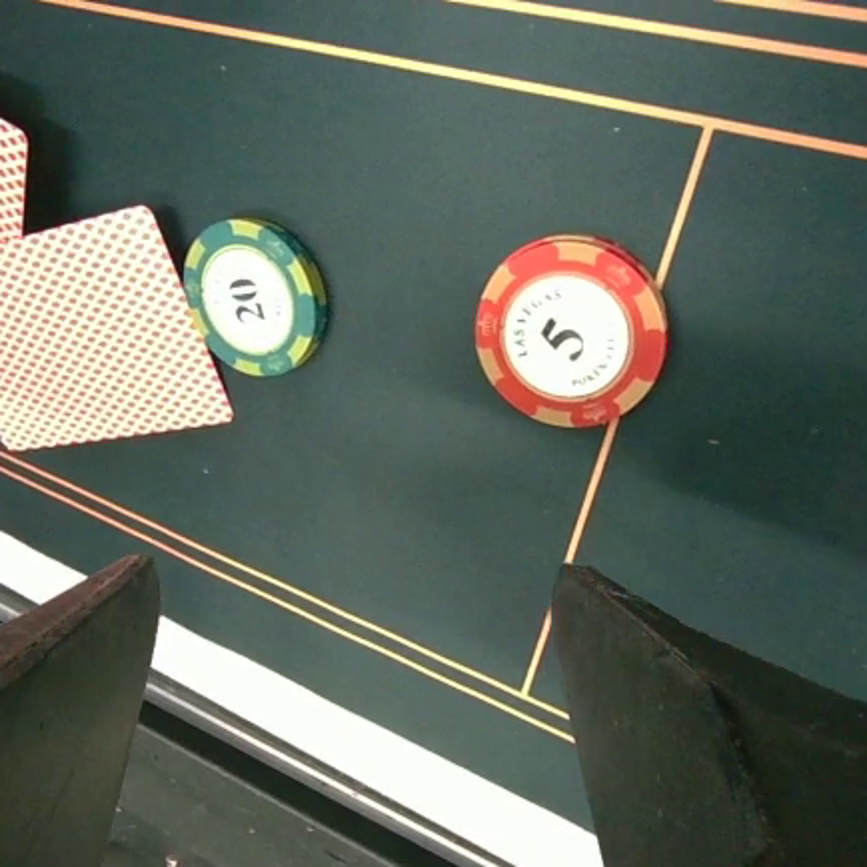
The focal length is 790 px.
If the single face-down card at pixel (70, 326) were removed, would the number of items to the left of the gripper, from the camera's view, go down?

yes

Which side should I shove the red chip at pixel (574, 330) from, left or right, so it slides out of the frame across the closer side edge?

left

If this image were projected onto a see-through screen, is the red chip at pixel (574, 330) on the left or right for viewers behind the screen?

left

